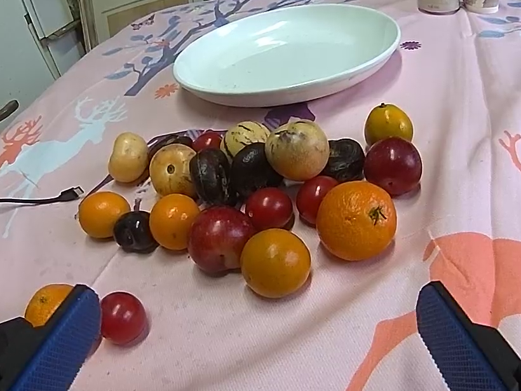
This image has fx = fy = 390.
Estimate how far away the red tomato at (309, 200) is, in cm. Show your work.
True size ≈ 3.0 cm
Edges: (300, 216), (324, 175)
Size in the image = √((324 - 300)² + (216 - 175)²) = 48 px
Depth = focal length · true size / size in the image = 390 · 3.0 / 48 = 24.4 cm
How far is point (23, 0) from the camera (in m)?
1.244
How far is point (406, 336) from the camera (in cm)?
16.9
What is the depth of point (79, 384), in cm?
19.0
